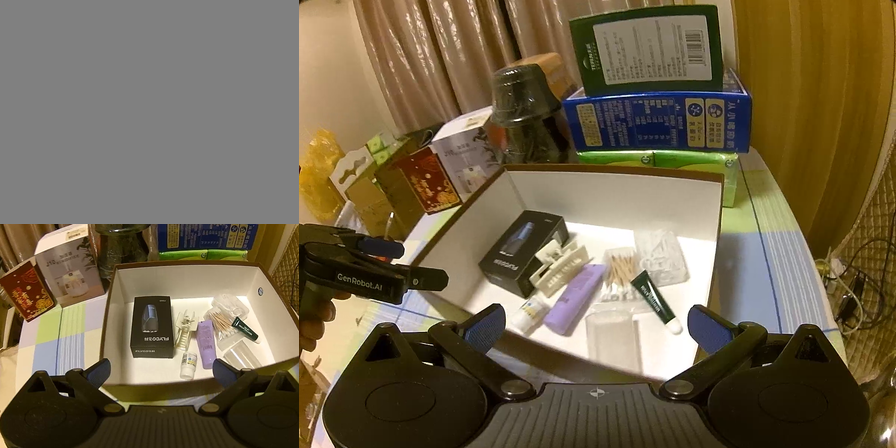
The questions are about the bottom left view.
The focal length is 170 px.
How far off is the humidifier carton @ (71,267) from whoever took this picture? A rough figure will do. Write numbers in words. Three hundred thirty-four millimetres
Does a 200 millimetres opening suffice to grasp the black shaver box @ (151,327) across its width? Yes
Can the hand, opened 70 millimetres, get around the purple tube @ (206,344)? Yes
